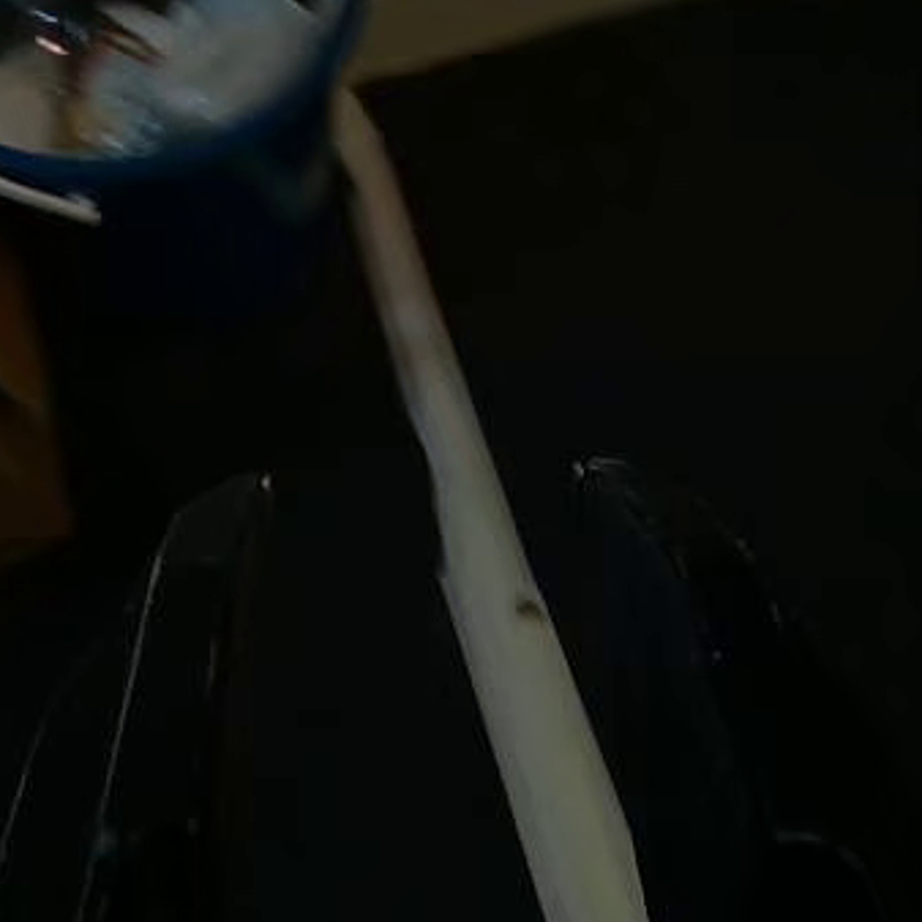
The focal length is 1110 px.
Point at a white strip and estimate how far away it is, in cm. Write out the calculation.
Location: (492, 636)
Edges: (439, 572), (523, 547)
Apparent size = √((523 - 439)² + (572 - 547)²) = 88 px
Real size ≈ 6.1 cm
Distance from the camera = focal length × real size / apparent size = 1110 × 6.1 / 88 = 76.9 cm
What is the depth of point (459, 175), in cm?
92.1
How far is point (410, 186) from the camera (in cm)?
92.1
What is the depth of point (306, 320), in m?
0.88
